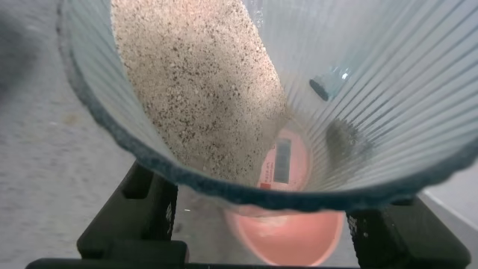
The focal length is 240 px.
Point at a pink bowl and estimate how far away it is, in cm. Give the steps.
Position in the image: (293, 239)
Edges: (239, 239), (339, 238)
Apparent size = sqrt((339 - 239)^2 + (239 - 238)^2) = 100 px
Physical size: about 11.3 cm
Depth = focal length * physical size / apparent size = 240 * 11.3 / 100 = 27.1 cm
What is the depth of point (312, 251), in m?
0.266
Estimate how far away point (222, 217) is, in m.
0.291
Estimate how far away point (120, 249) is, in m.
0.062
